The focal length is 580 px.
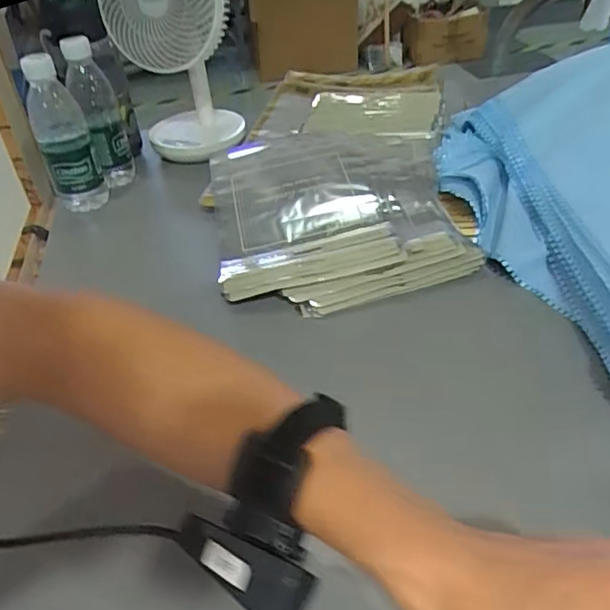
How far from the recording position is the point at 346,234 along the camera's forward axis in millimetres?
584

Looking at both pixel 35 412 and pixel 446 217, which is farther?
pixel 446 217

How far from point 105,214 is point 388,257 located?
14.92 inches

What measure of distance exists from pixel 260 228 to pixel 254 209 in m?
0.033

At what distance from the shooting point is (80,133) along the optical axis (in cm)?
66.7

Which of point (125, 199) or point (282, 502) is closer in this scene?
point (282, 502)

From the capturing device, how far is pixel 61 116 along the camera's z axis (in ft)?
2.150

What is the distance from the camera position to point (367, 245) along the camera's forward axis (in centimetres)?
55.2

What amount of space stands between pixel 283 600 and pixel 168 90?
7.470 feet

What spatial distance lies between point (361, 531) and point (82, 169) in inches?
22.16

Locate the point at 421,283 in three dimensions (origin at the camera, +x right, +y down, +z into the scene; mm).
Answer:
(110, -20, 547)

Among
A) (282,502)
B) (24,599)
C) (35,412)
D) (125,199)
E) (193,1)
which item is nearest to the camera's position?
(282,502)

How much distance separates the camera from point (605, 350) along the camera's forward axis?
0.453 metres

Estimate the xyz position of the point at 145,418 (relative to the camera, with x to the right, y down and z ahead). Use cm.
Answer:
(-8.1, 5.8, 29.6)

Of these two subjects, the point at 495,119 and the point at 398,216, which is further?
the point at 495,119

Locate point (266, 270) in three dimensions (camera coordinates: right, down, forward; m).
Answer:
(-0.036, -0.033, 0.548)

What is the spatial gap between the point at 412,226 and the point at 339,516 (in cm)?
37.0

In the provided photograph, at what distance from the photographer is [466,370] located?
482mm

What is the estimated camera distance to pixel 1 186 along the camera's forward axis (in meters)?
0.775

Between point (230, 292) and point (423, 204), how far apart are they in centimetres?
22.5

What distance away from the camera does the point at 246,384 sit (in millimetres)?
289

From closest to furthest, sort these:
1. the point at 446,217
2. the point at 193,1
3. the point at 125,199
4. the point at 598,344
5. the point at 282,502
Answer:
the point at 282,502
the point at 598,344
the point at 446,217
the point at 193,1
the point at 125,199

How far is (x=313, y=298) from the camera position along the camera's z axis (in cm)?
52.5
